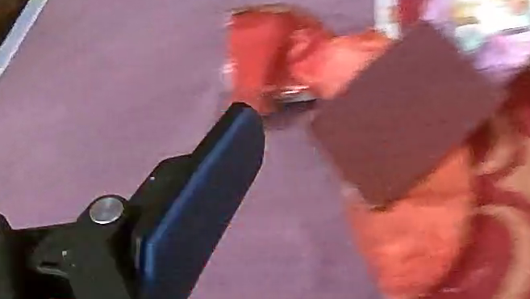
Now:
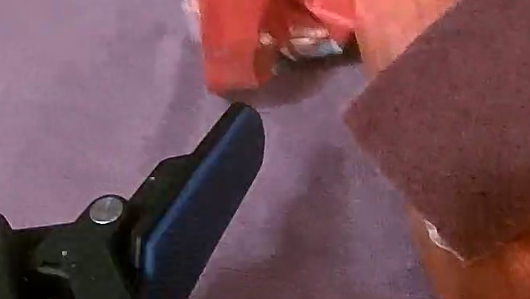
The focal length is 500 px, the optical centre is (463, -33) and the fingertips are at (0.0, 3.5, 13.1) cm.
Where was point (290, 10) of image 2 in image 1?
[281, 74]
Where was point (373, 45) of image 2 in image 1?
[326, 92]
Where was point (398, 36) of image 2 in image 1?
[339, 87]
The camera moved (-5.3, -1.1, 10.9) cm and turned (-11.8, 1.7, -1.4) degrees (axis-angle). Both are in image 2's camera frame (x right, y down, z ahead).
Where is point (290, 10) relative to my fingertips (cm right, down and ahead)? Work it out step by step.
Same point in image 1: (281, 74)
Lens distortion: too large to triangulate
Estimated depth ≈ 14.1 cm
Right of the camera ≈ -5.1 cm
Down from the camera ≈ 1.3 cm
From the fingertips = (right, down, depth) − fingertips = (-5.1, 1.3, 14.1) − (0.0, 3.5, 13.1) = (-5.1, -2.2, 1.0) cm
Between the fingers? no
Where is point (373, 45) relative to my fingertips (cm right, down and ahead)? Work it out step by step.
Same point in image 1: (326, 92)
Lens distortion: too large to triangulate
Estimated depth ≈ 13.9 cm
Right of the camera = (x − centre x) × depth ÷ focal length = (373 − 463) × 13.9 ÷ 500 = -2.5 cm
Down from the camera = (y − centre y) × depth ÷ focal length = (45 − (-33)) × 13.9 ÷ 500 = 2.2 cm
From the fingertips = (right, down, depth) − fingertips = (-2.5, 2.2, 13.9) − (0.0, 3.5, 13.1) = (-2.5, -1.3, 0.8) cm
Between the fingers? maybe
